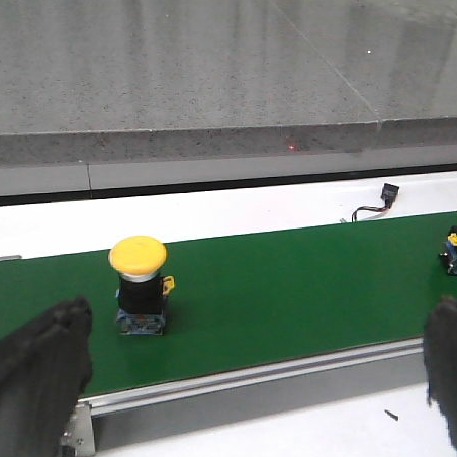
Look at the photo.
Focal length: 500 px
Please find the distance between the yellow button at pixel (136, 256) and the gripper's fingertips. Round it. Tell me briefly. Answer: Estimated at 10 in.
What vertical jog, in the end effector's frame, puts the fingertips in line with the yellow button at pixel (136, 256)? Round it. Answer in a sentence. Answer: The gripper should go 3 in down.
